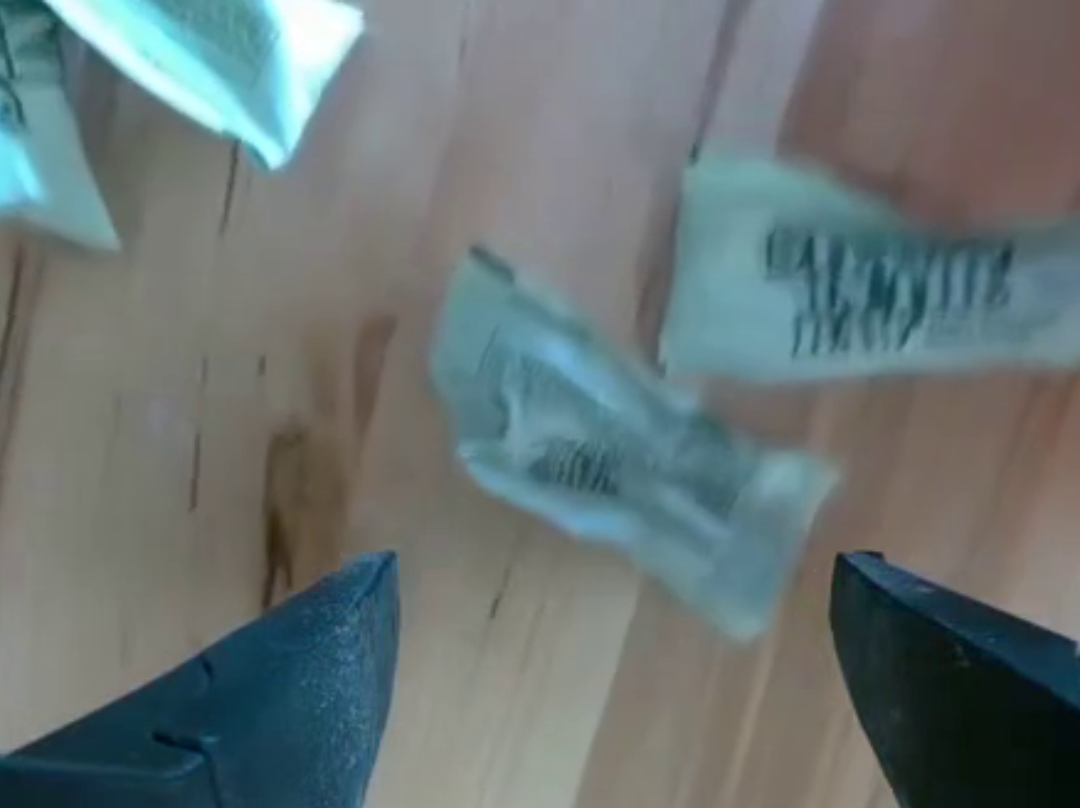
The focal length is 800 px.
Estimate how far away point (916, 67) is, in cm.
11.2
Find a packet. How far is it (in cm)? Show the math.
Pixel: (590, 444)
Edges: (437, 340), (792, 562)
Span in the image = √((792 − 437)² + (562 − 340)²) = 419 px
True span ≈ 6.0 cm
Distance = focal length × true span / span in the image = 800 × 6.0 / 419 = 11.5 cm
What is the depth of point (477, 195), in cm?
11.1
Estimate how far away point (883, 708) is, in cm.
9.3
